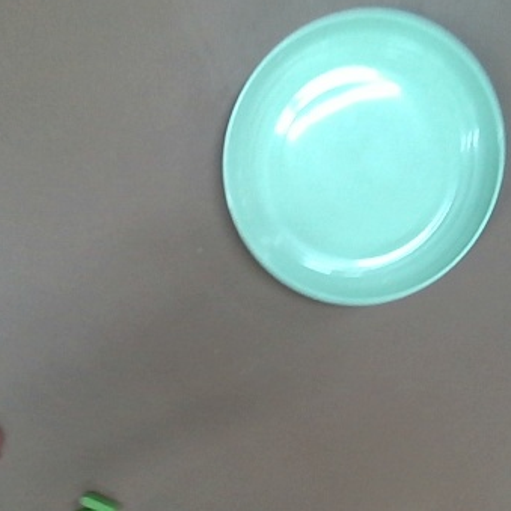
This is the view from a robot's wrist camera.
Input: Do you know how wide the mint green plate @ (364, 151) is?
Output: 7.7 in
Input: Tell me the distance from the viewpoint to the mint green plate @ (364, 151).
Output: 16.7 in
